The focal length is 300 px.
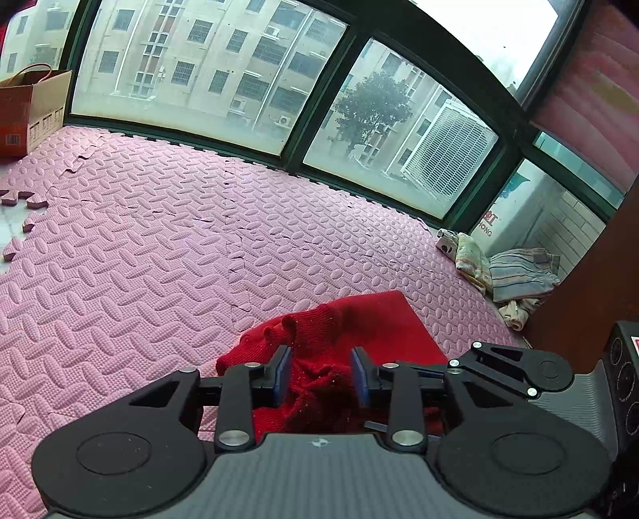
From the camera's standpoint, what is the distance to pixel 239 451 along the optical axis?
0.185 ft

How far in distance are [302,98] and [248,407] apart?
0.69 m

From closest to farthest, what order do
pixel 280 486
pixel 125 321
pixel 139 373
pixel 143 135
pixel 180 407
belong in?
1. pixel 280 486
2. pixel 180 407
3. pixel 139 373
4. pixel 125 321
5. pixel 143 135

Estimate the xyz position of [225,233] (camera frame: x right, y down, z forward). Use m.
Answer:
(-0.131, -0.066, 0.388)

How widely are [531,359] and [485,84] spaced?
786 millimetres

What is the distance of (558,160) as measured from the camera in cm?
65.5

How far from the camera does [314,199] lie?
1.990 feet

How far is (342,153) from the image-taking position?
0.72 meters

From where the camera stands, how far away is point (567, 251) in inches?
40.18

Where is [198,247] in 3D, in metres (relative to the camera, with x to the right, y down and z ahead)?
(-0.150, -0.041, 0.341)

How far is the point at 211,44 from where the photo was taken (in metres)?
0.45

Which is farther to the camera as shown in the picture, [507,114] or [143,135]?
[507,114]

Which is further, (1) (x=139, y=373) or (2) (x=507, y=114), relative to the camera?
(2) (x=507, y=114)

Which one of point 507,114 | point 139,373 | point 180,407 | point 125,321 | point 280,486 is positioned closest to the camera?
point 280,486

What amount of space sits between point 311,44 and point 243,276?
54.4cm

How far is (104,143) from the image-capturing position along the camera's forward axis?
0.41m

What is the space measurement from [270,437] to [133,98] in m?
0.73

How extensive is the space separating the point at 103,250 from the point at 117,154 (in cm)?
26.7

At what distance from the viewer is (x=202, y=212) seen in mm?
397

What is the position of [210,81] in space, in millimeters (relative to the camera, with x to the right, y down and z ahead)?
(-242, -438, 508)

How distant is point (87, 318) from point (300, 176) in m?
0.59

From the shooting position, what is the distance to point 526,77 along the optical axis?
0.60m

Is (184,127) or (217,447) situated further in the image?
(184,127)
